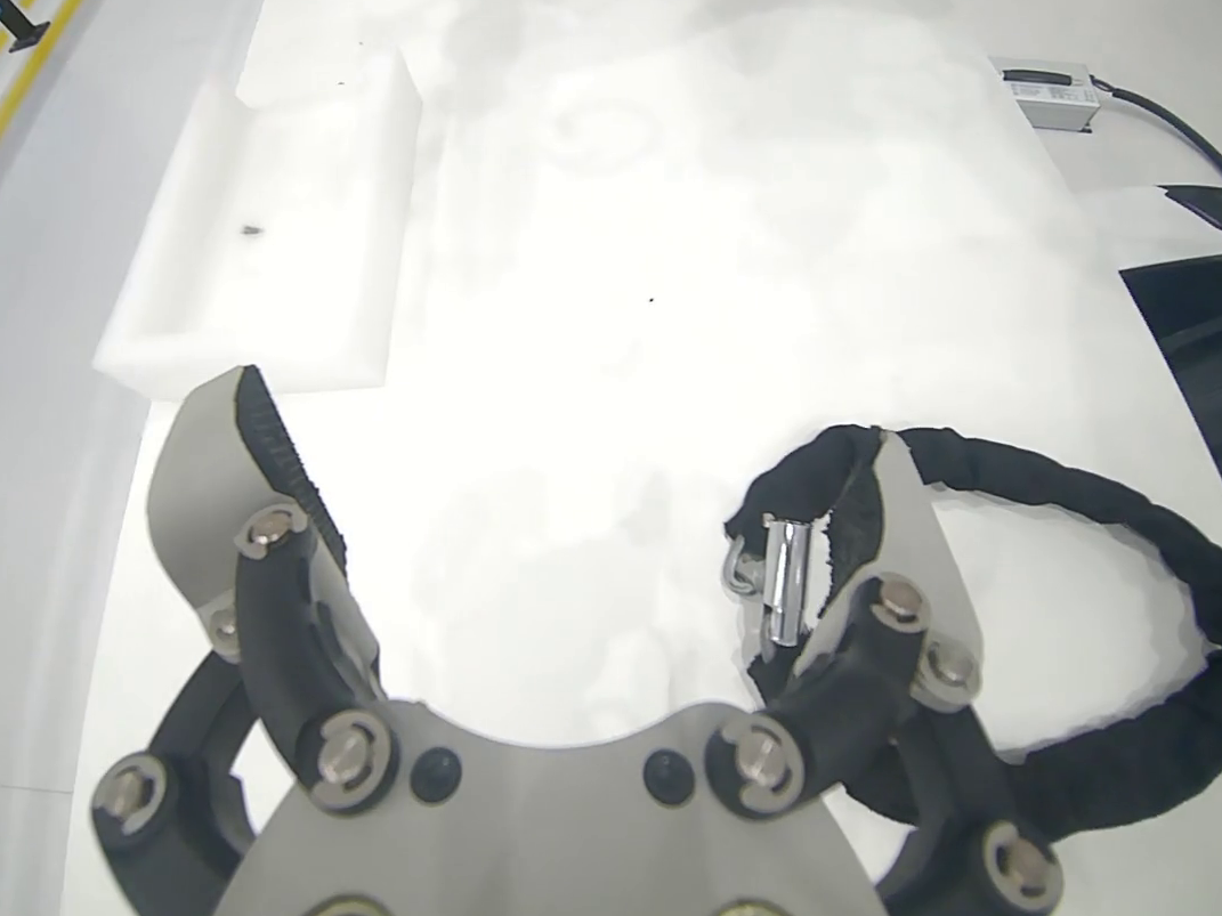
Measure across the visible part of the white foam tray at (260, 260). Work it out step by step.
Physical size ≈ 16.3 cm
Edge pixels: (153, 205), (403, 241)
Size in pixels = √((403 − 153)² + (241 − 205)²) = 253 px
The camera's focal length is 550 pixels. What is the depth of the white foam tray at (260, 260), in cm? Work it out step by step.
Distance from the camera = focal length × physical size ÷ size in pixels = 550 × 16.3 ÷ 253 = 35.4 cm
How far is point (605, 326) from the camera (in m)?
0.326
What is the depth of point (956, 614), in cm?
8.5
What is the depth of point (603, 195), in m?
0.368
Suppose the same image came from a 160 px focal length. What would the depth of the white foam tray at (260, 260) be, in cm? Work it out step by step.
Distance from the camera = focal length × physical size ÷ size in pixels = 160 × 16.3 ÷ 253 = 10.3 cm
